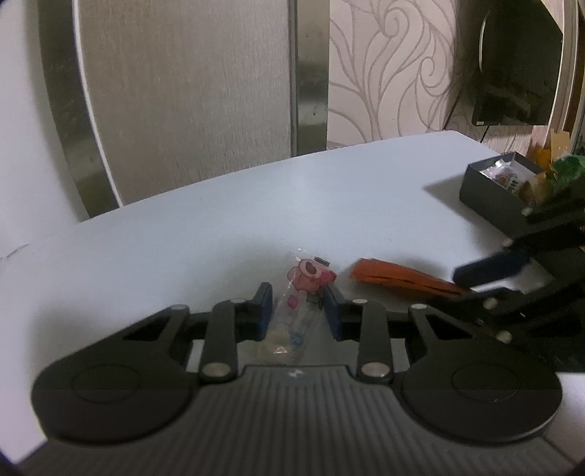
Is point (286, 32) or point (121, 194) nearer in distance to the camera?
point (286, 32)

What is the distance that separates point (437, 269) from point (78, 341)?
0.870 ft

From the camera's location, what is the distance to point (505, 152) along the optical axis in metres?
0.867

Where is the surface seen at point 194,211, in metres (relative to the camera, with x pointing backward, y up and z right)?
(-0.242, 0.014, -0.095)

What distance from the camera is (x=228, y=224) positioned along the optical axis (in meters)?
0.227

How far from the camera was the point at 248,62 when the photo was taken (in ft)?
0.990

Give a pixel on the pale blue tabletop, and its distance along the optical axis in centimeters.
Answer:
(205, 227), 22.5 centimeters

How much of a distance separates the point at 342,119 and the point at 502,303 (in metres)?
0.453

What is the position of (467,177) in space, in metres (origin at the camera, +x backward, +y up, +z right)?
(-0.240, 0.052, 0.180)

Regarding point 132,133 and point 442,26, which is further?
point 442,26

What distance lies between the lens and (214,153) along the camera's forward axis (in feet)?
1.169

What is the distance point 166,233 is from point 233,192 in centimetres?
8.1

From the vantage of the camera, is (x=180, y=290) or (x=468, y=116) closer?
(x=180, y=290)

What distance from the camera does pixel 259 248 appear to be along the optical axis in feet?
0.668

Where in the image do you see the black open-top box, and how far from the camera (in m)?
(490,197), 0.222 m

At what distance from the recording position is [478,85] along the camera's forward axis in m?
0.491

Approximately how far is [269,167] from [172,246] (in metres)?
0.153

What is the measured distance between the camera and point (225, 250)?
7.92 inches

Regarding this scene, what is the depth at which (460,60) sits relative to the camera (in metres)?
0.503
